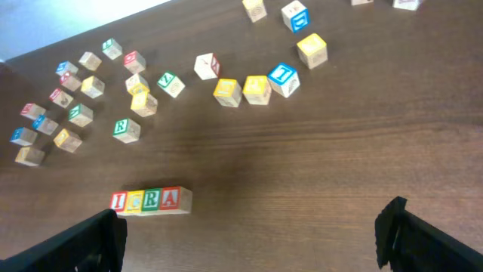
1. Robot gripper fingers open to 6.2 cm: is the small green-faced cube seen at (170, 82) narrow enough to fit between them?
Yes.
2. Which horizontal direction in the frame leads the small green-faced cube seen at (170, 82) to the yellow cube seen at (312, 45)?
right
3. Imagine someone sliding the small green-faced cube seen at (170, 82) over to the block seen at (284, 80). Right or left, in the image?
right
